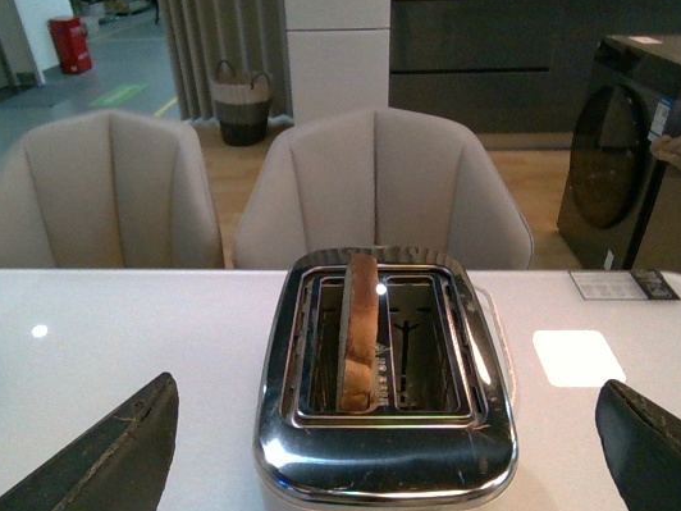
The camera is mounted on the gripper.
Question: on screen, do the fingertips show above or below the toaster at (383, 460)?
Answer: above

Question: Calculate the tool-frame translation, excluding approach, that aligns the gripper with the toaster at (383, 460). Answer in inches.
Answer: right: 0.5 inches, down: 5.9 inches

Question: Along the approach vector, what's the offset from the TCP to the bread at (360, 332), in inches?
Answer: 7.0 inches

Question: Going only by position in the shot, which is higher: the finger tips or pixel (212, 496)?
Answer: the finger tips

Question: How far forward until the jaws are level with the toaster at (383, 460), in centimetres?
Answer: 11.1 centimetres

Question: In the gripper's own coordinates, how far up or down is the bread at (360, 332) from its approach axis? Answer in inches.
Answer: down: 4.5 inches

